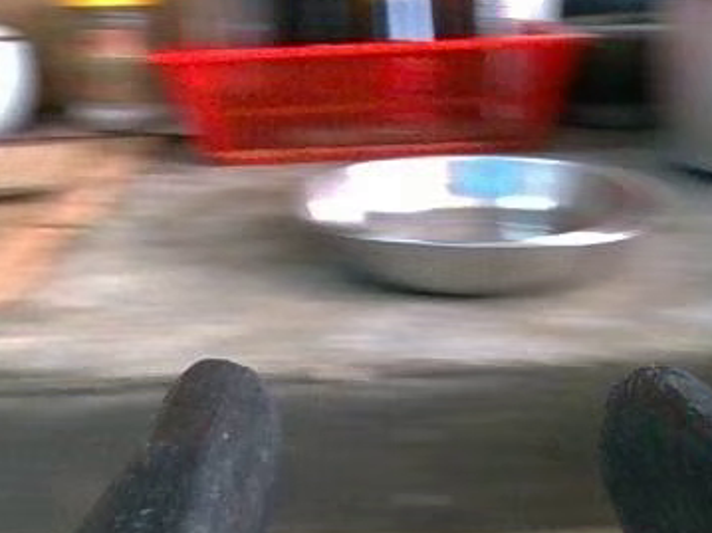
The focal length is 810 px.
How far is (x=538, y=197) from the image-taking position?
438 mm

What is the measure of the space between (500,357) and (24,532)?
193mm

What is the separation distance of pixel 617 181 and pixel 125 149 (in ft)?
1.32

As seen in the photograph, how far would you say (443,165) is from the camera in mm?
458

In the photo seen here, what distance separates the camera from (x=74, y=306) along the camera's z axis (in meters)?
0.35

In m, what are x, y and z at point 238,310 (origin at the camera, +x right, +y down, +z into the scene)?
(-0.050, 0.019, 0.345)

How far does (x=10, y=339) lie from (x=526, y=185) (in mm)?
271

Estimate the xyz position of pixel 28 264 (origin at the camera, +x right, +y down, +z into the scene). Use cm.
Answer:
(-16.1, -0.1, 40.0)

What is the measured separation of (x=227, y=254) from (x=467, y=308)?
14.0 cm

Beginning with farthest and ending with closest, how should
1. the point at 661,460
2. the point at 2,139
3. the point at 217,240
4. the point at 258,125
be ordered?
the point at 2,139 → the point at 258,125 → the point at 217,240 → the point at 661,460

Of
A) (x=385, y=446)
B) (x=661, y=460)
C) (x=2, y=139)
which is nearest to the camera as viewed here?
(x=661, y=460)

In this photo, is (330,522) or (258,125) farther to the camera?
(258,125)

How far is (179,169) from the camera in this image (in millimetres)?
615

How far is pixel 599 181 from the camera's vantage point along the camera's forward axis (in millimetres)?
417

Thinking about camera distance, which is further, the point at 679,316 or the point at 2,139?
the point at 2,139

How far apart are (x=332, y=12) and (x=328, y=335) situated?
382 millimetres

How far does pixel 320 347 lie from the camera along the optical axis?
1.002 feet

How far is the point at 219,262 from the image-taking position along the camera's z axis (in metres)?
0.40

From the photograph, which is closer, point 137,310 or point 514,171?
point 137,310

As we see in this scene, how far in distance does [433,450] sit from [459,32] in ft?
1.33

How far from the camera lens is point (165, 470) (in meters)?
0.07

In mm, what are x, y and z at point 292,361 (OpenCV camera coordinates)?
(-23, 35, 295)

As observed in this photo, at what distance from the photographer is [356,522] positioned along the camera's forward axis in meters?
0.31
